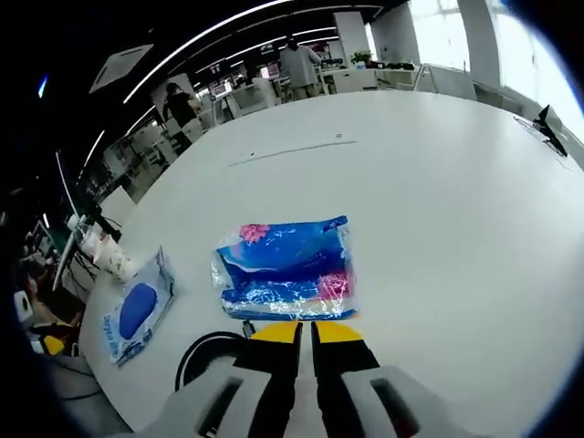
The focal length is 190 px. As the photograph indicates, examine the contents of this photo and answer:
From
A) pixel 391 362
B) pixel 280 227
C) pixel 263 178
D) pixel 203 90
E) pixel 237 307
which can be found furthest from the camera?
pixel 203 90

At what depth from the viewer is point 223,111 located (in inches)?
90.80

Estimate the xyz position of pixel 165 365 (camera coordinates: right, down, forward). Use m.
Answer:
(-0.157, 0.158, 0.138)

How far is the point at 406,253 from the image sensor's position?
16.7cm

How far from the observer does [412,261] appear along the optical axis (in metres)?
0.16

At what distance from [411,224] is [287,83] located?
333.6 centimetres

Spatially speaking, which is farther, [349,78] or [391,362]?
[349,78]

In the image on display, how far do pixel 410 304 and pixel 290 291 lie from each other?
107 mm

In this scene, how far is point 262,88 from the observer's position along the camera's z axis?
1924mm

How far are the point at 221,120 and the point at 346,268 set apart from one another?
2.85 metres

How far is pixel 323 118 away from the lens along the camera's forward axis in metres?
0.48

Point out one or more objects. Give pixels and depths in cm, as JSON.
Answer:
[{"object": "tissue packet", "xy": [285, 268], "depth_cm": 17.1}]

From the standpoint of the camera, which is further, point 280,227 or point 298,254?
point 280,227

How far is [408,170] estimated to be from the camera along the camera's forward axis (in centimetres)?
24.7

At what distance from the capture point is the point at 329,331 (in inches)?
3.41

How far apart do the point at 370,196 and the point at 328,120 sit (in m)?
0.34

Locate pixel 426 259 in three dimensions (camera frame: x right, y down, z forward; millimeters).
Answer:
(120, 29, 156)

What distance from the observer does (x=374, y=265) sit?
170 millimetres
